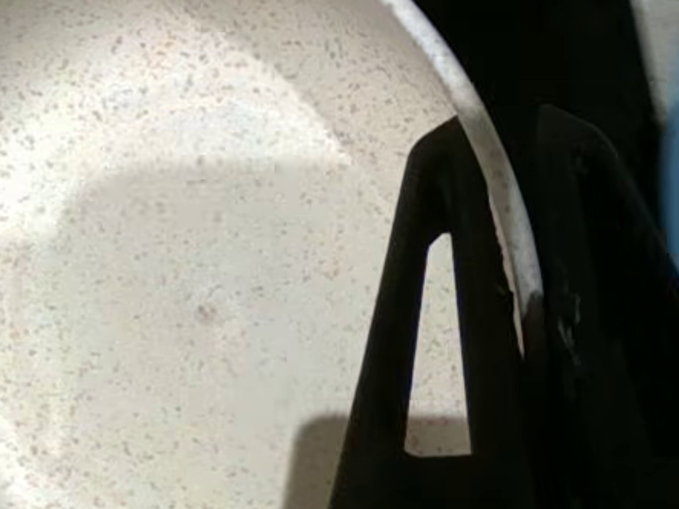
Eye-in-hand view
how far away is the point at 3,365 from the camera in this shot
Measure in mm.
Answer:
Approximately 185 millimetres.
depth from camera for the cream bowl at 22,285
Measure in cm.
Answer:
It's 18.6 centimetres away.
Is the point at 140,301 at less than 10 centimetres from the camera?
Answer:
No.
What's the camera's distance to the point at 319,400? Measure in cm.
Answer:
17.6 centimetres, roughly.
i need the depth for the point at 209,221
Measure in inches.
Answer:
It's roughly 7.1 inches from the lens.
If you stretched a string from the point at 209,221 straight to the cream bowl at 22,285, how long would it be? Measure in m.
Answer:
approx 0.036 metres
